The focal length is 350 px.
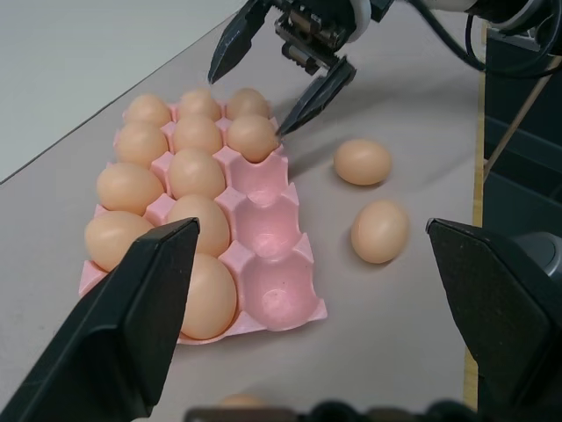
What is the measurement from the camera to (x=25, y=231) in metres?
0.25

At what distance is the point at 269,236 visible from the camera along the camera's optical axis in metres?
0.25

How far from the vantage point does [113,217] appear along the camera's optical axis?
20.8cm

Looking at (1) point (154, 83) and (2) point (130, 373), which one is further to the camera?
(1) point (154, 83)

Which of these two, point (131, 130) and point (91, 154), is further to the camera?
point (91, 154)

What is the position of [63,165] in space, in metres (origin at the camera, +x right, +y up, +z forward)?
(-0.191, 0.042, 0.302)

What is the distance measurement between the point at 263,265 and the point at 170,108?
7.19 inches

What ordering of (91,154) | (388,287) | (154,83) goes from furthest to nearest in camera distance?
(154,83) → (91,154) → (388,287)

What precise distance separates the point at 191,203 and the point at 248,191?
0.07 metres

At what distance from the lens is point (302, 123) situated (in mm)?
253

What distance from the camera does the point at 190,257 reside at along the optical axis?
3.65 inches

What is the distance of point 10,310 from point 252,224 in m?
0.16

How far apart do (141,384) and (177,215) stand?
5.88 inches

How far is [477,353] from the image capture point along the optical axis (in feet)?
0.26

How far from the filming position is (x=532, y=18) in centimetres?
28.9

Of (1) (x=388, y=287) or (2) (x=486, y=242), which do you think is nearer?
(2) (x=486, y=242)

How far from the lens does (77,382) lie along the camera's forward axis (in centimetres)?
5.6

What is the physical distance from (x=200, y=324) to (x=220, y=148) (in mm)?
141

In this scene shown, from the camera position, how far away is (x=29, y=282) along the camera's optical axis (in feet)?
0.74

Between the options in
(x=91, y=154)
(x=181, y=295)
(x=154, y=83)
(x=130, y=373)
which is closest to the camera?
(x=130, y=373)

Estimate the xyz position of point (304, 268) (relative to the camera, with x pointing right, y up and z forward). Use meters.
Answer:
(0.015, -0.034, 0.212)

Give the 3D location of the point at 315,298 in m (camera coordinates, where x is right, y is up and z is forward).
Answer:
(0.020, -0.050, 0.200)

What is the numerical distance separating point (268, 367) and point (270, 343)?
1.4 centimetres
